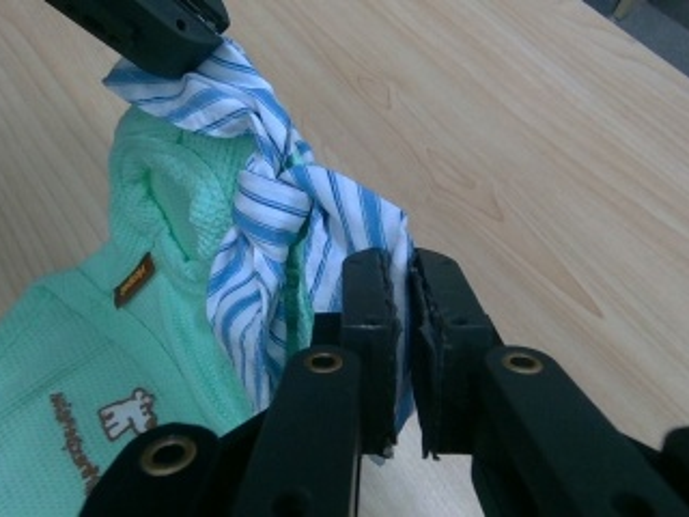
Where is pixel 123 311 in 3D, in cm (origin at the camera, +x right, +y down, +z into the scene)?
(-10.5, 2.5, 22.6)

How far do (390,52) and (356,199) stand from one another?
253 mm

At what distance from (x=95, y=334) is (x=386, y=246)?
18.6cm

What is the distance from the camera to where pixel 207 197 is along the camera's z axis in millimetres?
132

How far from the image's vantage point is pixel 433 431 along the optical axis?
7.7 cm

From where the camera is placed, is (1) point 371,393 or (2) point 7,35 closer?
(1) point 371,393

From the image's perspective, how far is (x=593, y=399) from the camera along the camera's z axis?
21.6 centimetres

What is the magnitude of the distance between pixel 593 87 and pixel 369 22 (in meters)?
0.156

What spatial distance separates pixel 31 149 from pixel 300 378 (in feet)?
0.909

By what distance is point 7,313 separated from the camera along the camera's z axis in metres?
0.227

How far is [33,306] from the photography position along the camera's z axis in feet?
0.747

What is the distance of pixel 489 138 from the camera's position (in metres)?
0.280

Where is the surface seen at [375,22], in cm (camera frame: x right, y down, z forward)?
(2.2, -16.3, 32.2)

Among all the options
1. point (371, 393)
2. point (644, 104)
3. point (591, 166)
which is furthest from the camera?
point (644, 104)

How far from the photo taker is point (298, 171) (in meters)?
0.100

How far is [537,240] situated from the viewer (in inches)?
9.89

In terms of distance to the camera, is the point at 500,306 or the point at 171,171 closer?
the point at 171,171

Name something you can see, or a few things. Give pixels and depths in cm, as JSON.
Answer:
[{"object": "knot", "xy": [272, 194], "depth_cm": 9.8}]
